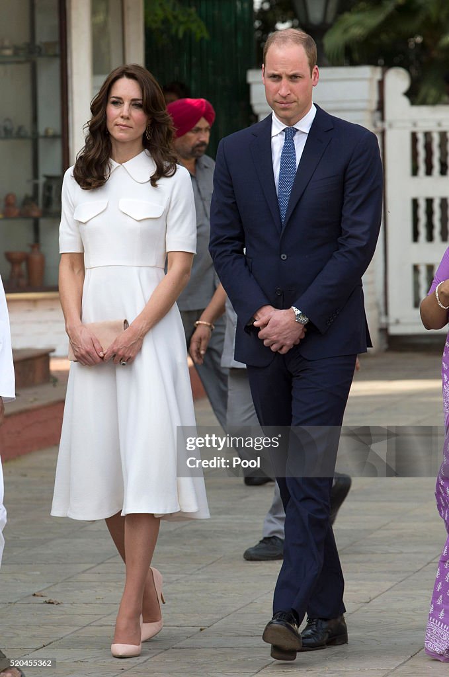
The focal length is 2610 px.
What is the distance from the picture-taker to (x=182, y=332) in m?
9.32

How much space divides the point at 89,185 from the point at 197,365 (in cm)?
603

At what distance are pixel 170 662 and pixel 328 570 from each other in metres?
0.62

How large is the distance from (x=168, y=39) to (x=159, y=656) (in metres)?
18.8

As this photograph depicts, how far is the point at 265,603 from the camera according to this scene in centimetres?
1001

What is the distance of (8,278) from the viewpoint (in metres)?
23.1

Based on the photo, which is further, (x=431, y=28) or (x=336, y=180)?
(x=431, y=28)

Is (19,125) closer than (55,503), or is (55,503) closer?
(55,503)

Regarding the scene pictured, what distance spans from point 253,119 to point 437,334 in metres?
3.10

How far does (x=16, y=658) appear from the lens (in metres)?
8.74

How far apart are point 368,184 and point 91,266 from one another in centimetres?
112

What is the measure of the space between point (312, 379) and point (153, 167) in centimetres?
108

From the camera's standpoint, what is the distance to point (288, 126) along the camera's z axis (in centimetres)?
881

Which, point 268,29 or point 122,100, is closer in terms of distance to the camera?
point 122,100

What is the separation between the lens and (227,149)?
896 centimetres

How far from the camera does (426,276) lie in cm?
2687

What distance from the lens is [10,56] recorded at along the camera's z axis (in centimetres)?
2322

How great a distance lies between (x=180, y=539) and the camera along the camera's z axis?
12453 millimetres

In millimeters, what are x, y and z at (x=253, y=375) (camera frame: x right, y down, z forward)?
(99, 125, 8859)

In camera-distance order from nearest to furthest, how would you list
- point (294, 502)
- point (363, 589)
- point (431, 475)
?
point (294, 502), point (363, 589), point (431, 475)

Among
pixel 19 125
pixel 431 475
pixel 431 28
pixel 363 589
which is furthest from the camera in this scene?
pixel 431 28

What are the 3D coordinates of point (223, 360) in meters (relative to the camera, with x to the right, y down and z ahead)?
(0.00, 0.12, 13.76)

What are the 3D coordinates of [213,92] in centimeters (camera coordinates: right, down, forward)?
(-11, -262, 2773)
